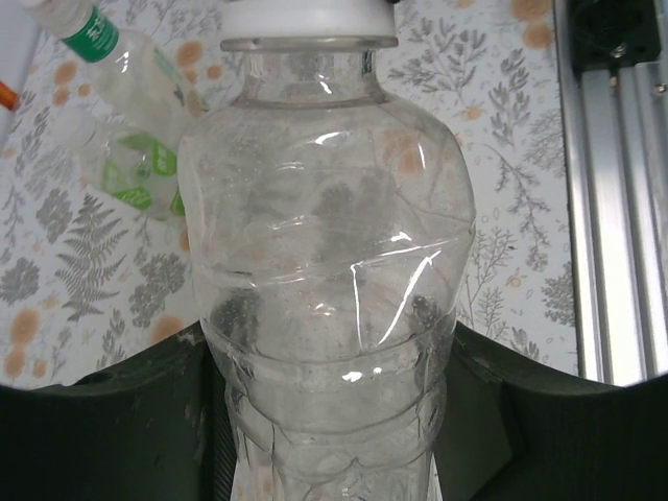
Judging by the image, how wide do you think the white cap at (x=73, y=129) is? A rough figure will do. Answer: 0.03 m
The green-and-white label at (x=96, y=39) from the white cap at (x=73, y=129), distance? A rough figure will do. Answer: 0.08 m
